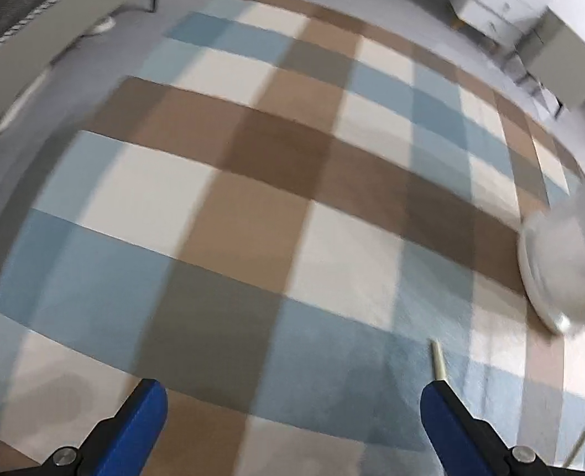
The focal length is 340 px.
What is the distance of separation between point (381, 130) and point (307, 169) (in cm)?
8.3

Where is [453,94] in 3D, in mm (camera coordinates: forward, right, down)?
(328, 176, -166)

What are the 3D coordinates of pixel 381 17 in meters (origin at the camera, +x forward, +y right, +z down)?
(1.187, 0.361, -0.943)

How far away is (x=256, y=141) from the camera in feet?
0.720

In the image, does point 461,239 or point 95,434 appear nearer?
point 95,434

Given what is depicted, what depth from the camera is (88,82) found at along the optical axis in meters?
0.660

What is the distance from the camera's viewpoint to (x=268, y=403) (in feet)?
0.490

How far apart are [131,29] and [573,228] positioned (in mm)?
1088

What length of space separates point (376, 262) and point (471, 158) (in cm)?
16.7

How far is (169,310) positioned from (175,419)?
0.176ft

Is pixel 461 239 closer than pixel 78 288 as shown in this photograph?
No

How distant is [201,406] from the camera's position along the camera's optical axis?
0.141 meters

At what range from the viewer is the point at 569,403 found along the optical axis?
7.68 inches

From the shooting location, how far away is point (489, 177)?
0.904 ft

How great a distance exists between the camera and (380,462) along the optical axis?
14.7 centimetres

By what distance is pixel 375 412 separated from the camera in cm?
15.9

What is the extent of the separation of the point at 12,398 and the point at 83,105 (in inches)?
28.23

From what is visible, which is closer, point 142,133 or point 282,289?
point 282,289

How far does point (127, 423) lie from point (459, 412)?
3.82 inches

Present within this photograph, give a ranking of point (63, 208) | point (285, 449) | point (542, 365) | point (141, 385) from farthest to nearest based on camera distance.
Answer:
point (542, 365) → point (63, 208) → point (285, 449) → point (141, 385)

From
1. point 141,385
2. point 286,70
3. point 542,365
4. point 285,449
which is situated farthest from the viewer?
point 286,70

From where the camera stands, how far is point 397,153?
0.819ft

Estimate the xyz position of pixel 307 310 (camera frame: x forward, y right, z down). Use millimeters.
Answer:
(176, 8, 38)
